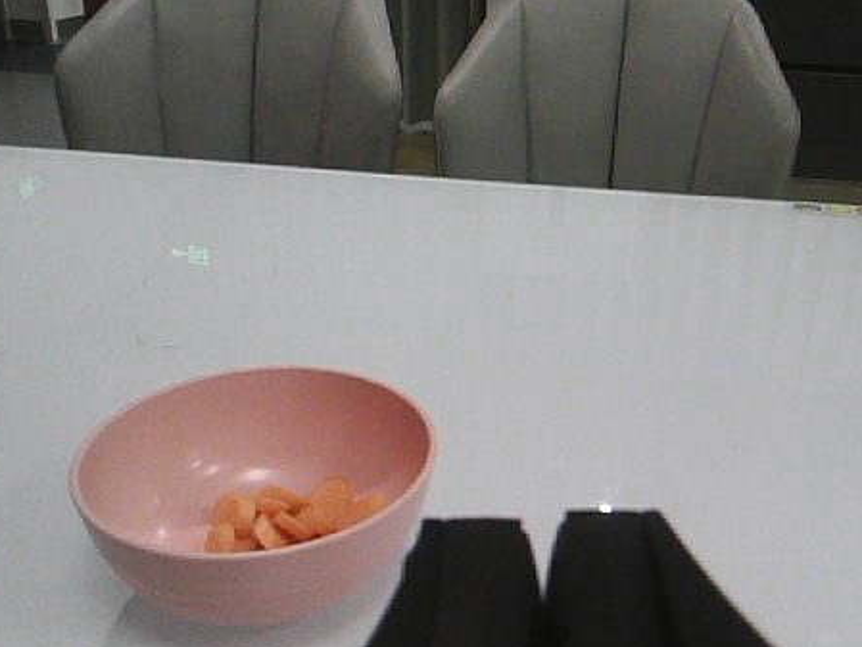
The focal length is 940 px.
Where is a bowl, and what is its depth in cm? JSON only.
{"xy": [200, 440], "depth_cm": 40.9}
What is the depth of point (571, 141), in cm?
131.6
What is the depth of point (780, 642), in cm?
36.6
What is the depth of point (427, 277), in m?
0.686
